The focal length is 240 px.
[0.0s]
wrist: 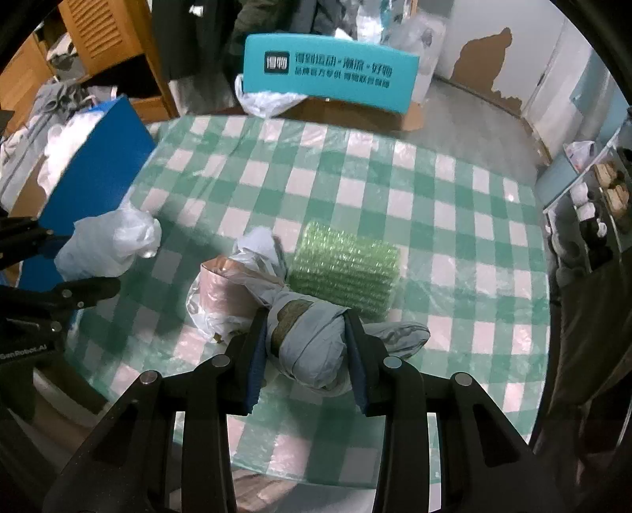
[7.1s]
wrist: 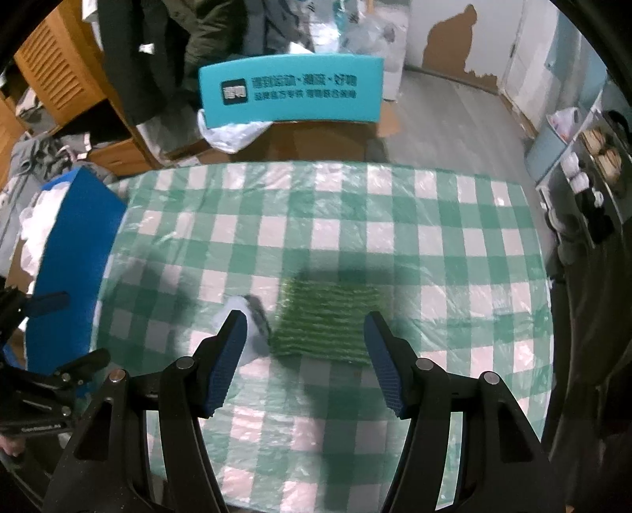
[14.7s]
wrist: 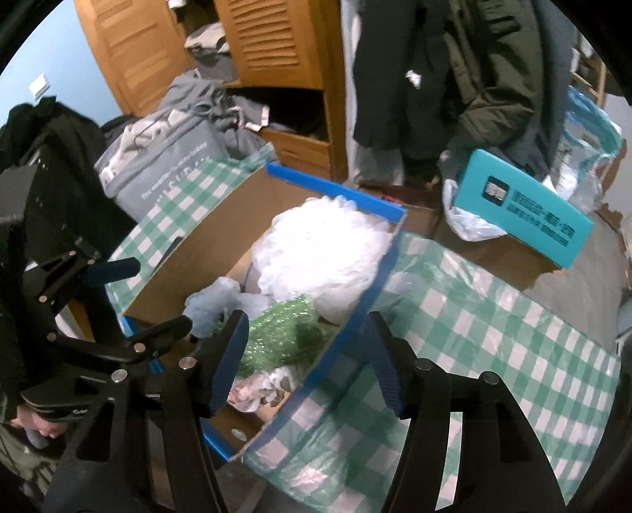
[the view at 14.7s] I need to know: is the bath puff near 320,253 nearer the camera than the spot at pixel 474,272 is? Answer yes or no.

yes

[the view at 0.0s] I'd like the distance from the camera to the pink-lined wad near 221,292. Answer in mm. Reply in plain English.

The pink-lined wad near 221,292 appears at a camera distance of 116 millimetres.

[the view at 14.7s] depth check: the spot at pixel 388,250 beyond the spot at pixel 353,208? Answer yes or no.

no

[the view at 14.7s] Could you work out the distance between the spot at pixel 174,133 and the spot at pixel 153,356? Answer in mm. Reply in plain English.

Measured point to point, the spot at pixel 174,133 and the spot at pixel 153,356 are 579 millimetres apart.

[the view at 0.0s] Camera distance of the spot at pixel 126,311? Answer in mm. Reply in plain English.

The depth of the spot at pixel 126,311 is 210 millimetres.

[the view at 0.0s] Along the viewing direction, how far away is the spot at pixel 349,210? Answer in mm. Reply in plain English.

The depth of the spot at pixel 349,210 is 264 millimetres.

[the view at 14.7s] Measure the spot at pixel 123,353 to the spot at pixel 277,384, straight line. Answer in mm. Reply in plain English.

The distance separating the spot at pixel 123,353 and the spot at pixel 277,384 is roughly 175 millimetres.

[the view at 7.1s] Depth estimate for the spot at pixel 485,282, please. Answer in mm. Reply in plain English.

The z-distance from the camera to the spot at pixel 485,282 is 219 millimetres.

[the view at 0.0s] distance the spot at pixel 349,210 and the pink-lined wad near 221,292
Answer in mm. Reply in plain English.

The distance of the spot at pixel 349,210 from the pink-lined wad near 221,292 is about 185 millimetres.

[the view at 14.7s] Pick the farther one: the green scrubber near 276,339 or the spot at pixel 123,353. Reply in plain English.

Ranking the green scrubber near 276,339 and the spot at pixel 123,353 by depth, the farther comes out as the green scrubber near 276,339.

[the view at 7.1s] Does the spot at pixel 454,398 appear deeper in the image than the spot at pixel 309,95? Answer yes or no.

no

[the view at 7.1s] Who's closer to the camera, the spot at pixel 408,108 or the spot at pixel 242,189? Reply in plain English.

Of the spot at pixel 408,108 and the spot at pixel 242,189, the one in front from the camera's view is the spot at pixel 242,189.

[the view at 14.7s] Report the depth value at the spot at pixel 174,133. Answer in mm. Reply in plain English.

The spot at pixel 174,133 lies at roughly 494 millimetres from the camera.

